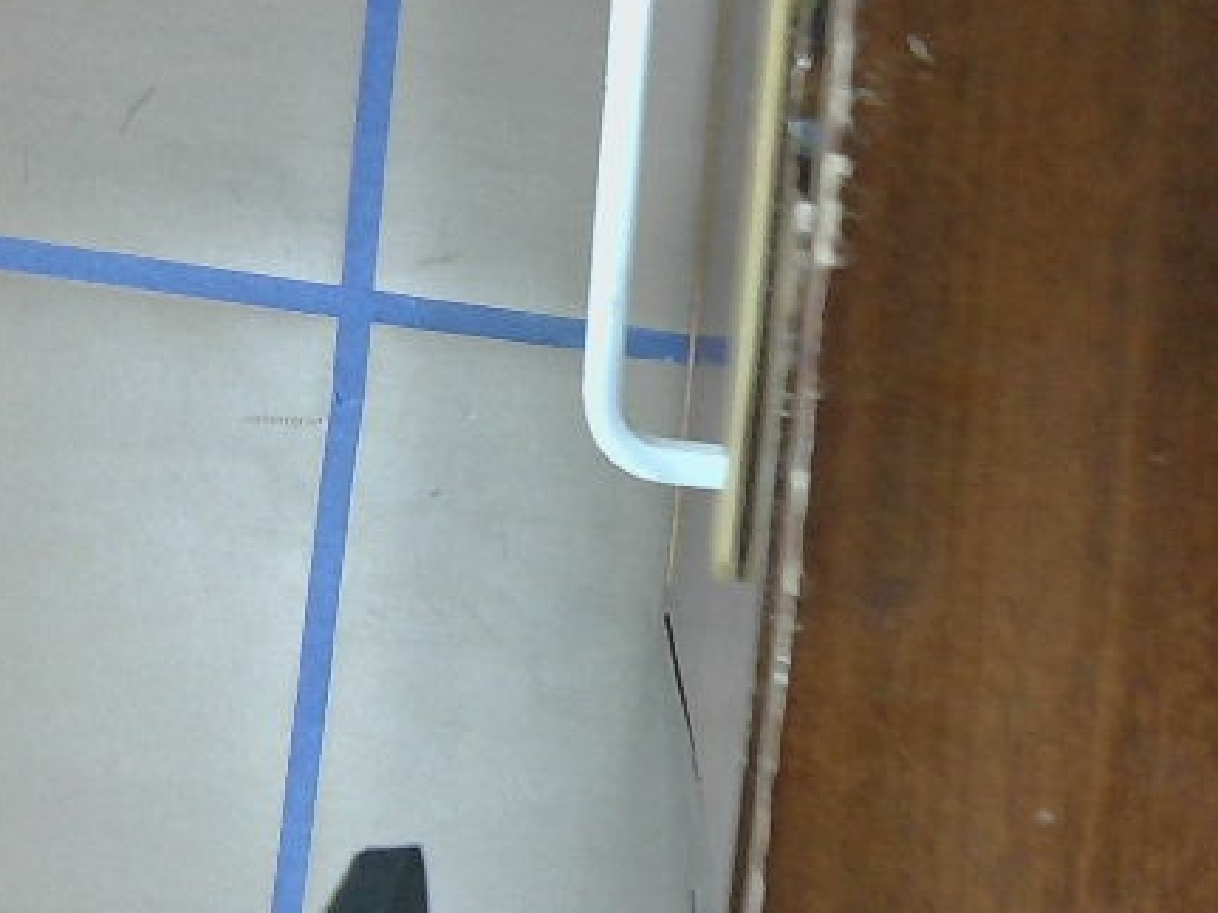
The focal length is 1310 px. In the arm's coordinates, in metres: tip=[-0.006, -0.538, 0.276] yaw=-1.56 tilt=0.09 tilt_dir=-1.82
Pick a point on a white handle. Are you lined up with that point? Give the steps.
White handle: at (625, 139)
Where the gripper would land: (754, 681)
Offset right in the image ≈ -0.018 m
Offset up in the image ≈ 0.096 m
Image right, in the arm's axes = (cos(yaw), sin(yaw)) = (cos(-1.56), sin(-1.56)) = (0.011, -1.000)
Image up, in the arm's axes = (-sin(yaw), cos(yaw)) = (1.000, 0.011)
Move = offset right · image right + offset up · image up = -0.018 · (0.011, -1.000) + 0.096 · (1.000, 0.011) = (0.096, 0.019) m
Goal = tip + move = (-0.006, -0.538) + (0.096, 0.019) = (0.090, -0.519) m
Distance to move = √(0.096² + 0.019²) = 0.098 m
Lined up (within 0.02 m)? 0.098 ≥ 0.02, so no
